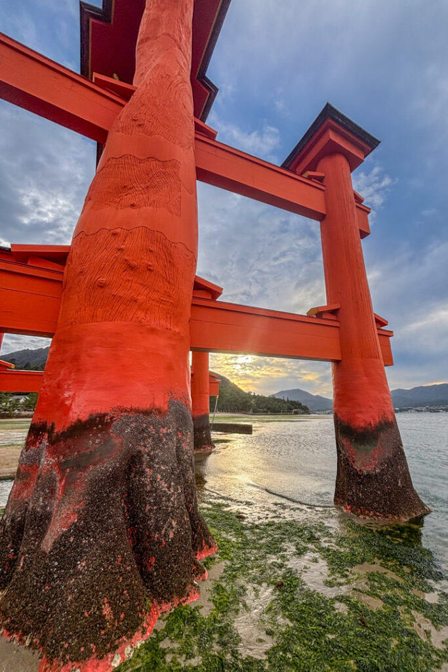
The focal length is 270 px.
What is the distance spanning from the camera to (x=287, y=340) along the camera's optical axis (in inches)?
196

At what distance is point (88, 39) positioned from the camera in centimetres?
542

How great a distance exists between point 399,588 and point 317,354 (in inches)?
131

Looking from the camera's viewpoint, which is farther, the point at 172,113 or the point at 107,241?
the point at 172,113

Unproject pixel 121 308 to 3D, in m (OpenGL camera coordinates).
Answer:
(-1.04, 0.28, -2.71)

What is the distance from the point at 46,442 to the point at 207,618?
6.68 ft

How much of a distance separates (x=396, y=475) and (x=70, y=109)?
7.96 m

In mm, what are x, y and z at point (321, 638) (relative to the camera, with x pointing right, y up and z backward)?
(782, -2416, -2133)

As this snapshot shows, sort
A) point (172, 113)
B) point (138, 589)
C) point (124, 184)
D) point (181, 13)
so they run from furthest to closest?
point (181, 13), point (172, 113), point (124, 184), point (138, 589)

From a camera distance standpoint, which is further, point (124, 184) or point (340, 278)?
point (340, 278)

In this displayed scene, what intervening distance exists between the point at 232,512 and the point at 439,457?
12.6 m

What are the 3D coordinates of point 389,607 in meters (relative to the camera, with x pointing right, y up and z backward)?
(1.59, -2.60, -2.56)

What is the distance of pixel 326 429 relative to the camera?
28.5 metres

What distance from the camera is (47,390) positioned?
102 inches

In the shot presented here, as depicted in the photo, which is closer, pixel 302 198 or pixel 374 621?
pixel 374 621

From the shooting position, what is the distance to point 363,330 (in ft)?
17.7

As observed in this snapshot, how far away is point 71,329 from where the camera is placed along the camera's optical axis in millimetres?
2688

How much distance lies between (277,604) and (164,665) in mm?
1182

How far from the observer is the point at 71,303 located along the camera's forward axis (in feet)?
9.23

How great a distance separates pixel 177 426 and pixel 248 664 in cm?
176

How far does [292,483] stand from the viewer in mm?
7613

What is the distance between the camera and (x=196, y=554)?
9.80ft

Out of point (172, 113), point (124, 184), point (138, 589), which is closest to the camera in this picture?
point (138, 589)
